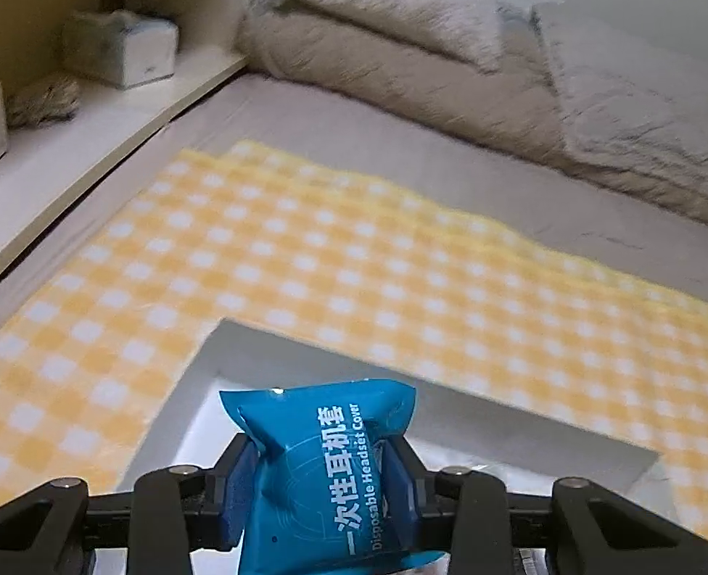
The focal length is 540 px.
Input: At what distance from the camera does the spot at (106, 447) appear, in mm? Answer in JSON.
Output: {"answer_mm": 266}
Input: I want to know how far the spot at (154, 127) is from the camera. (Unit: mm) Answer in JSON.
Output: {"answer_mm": 551}
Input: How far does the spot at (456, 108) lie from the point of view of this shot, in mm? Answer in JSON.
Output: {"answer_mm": 775}
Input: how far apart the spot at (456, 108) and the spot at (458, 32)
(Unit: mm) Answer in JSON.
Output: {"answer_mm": 137}
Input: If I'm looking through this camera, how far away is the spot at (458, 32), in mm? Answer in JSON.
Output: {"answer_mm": 782}
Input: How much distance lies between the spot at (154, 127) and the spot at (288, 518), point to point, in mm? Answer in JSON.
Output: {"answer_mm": 523}
